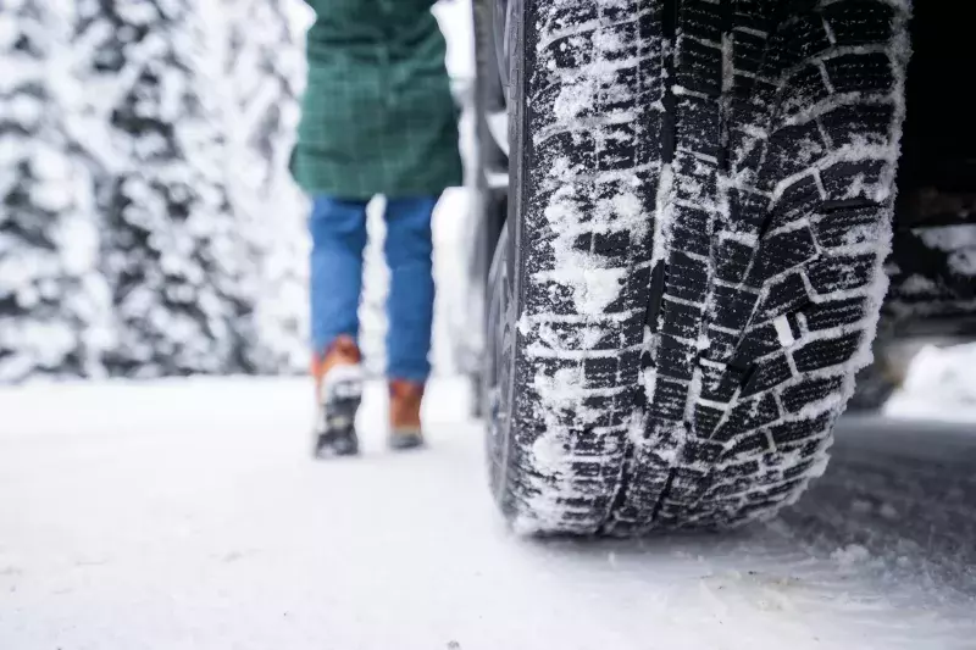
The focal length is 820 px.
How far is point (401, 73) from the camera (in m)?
1.813
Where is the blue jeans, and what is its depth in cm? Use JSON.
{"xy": [348, 277], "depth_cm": 181.7}
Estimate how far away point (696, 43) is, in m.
0.890
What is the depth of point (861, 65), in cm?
89.9
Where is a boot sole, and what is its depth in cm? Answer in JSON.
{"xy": [338, 429], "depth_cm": 177.2}
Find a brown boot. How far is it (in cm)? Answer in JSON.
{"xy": [337, 398], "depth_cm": 176.8}
